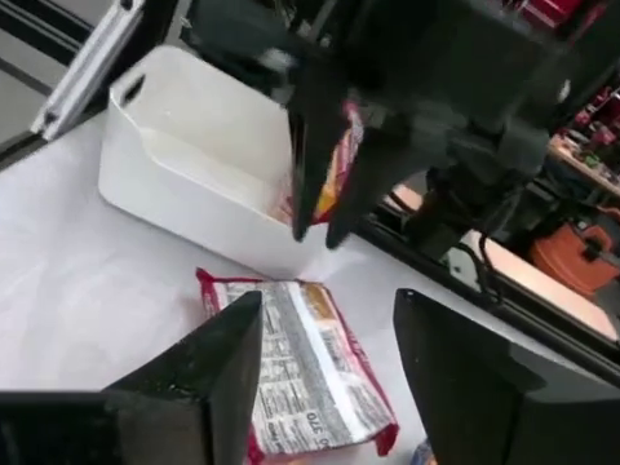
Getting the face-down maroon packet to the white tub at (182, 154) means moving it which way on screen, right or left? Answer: Left
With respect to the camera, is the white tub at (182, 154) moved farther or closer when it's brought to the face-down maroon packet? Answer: Closer
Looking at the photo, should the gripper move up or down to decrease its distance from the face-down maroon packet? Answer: Down
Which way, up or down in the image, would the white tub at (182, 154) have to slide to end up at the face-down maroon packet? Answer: Down
